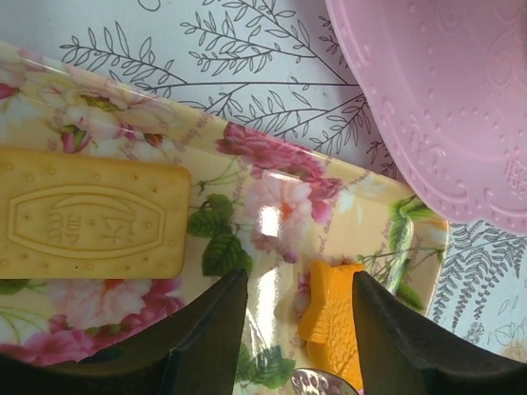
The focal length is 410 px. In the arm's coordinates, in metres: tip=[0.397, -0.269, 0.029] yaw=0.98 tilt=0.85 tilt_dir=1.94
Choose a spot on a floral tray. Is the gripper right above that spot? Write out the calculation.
Floral tray: pixel (285, 203)
Going straight down, the gripper lands at: (278, 267)
Offset right in the image ≈ 0.004 m
Offset up in the image ≈ 0.025 m
Image right, in the arm's axes = (cos(yaw), sin(yaw)) = (cos(0.98), sin(0.98)) = (0.557, 0.830)
Image up, in the arm's axes = (-sin(yaw), cos(yaw)) = (-0.830, 0.557)
Move = offset right · image right + offset up · image up = 0.004 · (0.557, 0.830) + 0.025 · (-0.830, 0.557) = (-0.019, 0.017) m
New position = tip + move = (0.397, -0.269) + (-0.019, 0.017) = (0.378, -0.252) m
Length of the move = √((-0.019)² + 0.017²) = 0.025 m
Lined up (within 0.02 m)? 0.025 ≥ 0.02, so no
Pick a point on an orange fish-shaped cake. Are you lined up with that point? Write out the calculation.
Orange fish-shaped cake: pixel (328, 320)
Going straight down, the gripper lands at: (278, 267)
Offset right in the image ≈ 0.016 m
Offset up in the image ≈ -0.022 m
Image right, in the arm's axes = (cos(yaw), sin(yaw)) = (cos(0.98), sin(0.98)) = (0.557, 0.830)
Image up, in the arm's axes = (-sin(yaw), cos(yaw)) = (-0.830, 0.557)
Move = offset right · image right + offset up · image up = 0.016 · (0.557, 0.830) + (-0.022) · (-0.830, 0.557) = (0.027, 0.001) m
New position = tip + move = (0.397, -0.269) + (0.027, 0.001) = (0.424, -0.268) m
Length of the move = √(0.027² + 0.001²) = 0.027 m
Lined up (within 0.02 m)? 0.027 ≥ 0.02, so no
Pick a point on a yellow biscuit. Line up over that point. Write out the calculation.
Yellow biscuit: pixel (78, 217)
Going straight down, the gripper lands at: (278, 267)
Offset right in the image ≈ -0.069 m
Offset up in the image ≈ 0.027 m
Image right, in the arm's axes = (cos(yaw), sin(yaw)) = (cos(0.98), sin(0.98)) = (0.557, 0.830)
Image up, in the arm's axes = (-sin(yaw), cos(yaw)) = (-0.830, 0.557)
Move = offset right · image right + offset up · image up = -0.069 · (0.557, 0.830) + 0.027 · (-0.830, 0.557) = (-0.061, -0.042) m
New position = tip + move = (0.397, -0.269) + (-0.061, -0.042) = (0.336, -0.311) m
Length of the move = √((-0.061)² + (-0.042)²) = 0.074 m
Lined up before moving (within 0.02 m)? 0.074 ≥ 0.02, so no
